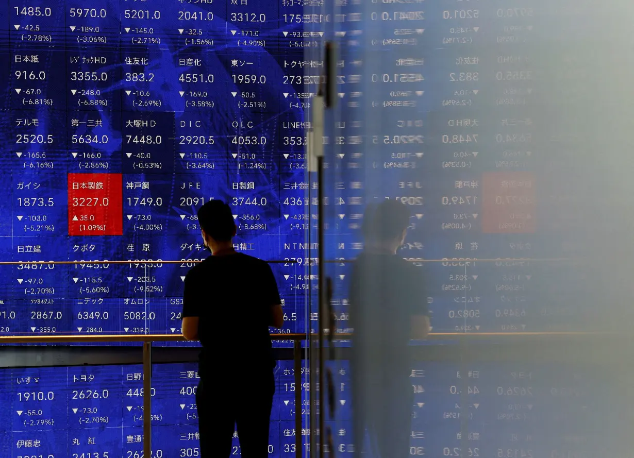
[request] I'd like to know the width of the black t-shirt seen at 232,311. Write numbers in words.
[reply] fifty-two centimetres
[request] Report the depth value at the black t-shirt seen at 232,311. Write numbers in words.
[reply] four hundred forty-four centimetres
